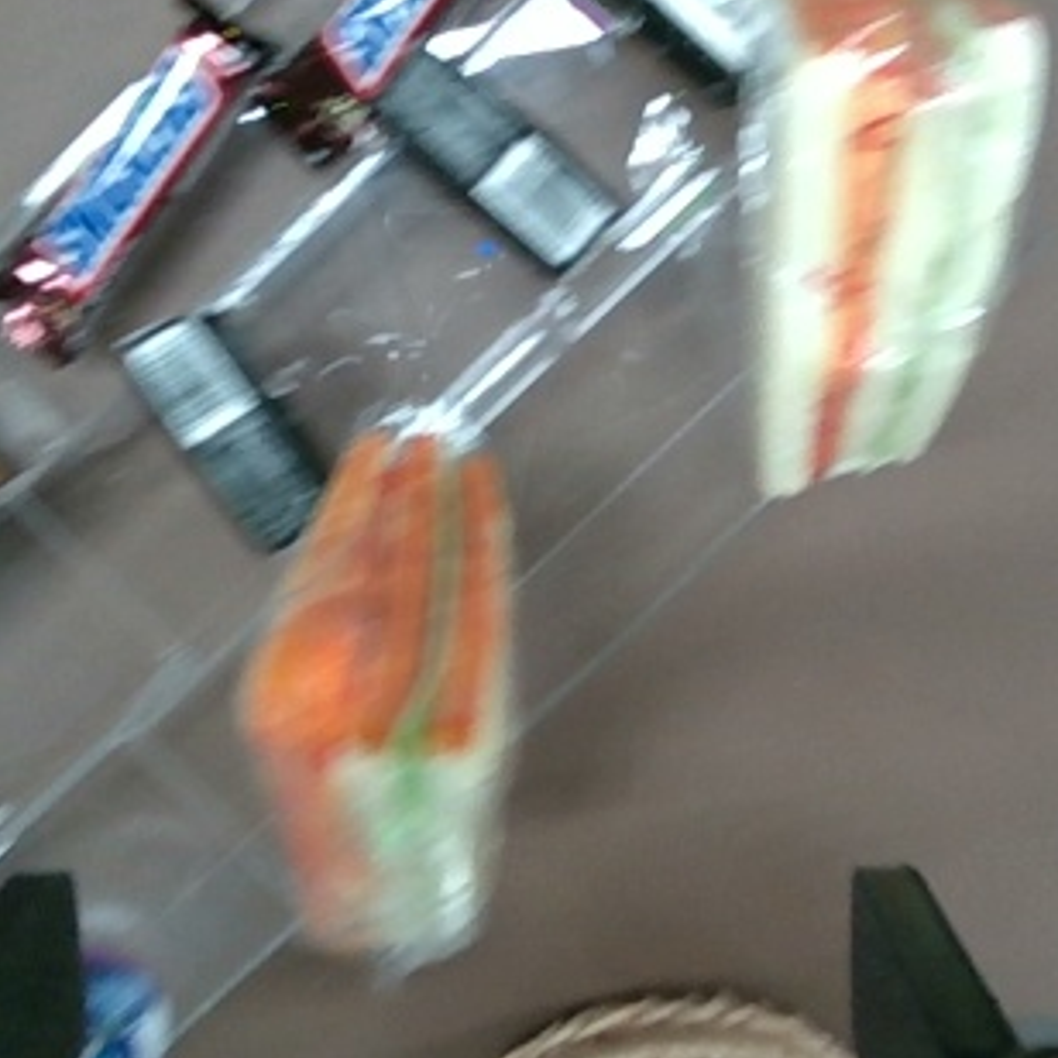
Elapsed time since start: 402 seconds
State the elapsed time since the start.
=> The elapsed time since the start is 402 seconds.
Report the longest visible dimension of the sandwich at <386, 716>. [centimetres]
=> about 14.5 cm
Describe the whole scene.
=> Several packaged food items are on or above a brownish surface, seen in a blurry view from a gripper. There are two sandwiches in clear wrap, snack bars in red and blue wrappers, and dark packages with pale labels among clear plastic. The edge of a woven, wicker-like item shows at the bottom, between two dark gripper fingers.
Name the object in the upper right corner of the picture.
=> A wrapped sandwich
what is distance of the sandwich at <386, 716> to the camera
[centimetres]
=> about 27.9 cm
Find the true width of the sandwich at <386, 716>. [centimetres]
=> about 5.9 cm
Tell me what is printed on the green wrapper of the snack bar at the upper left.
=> The wrapper at the upper left isn't green; it is dark red with a blue and white panel.
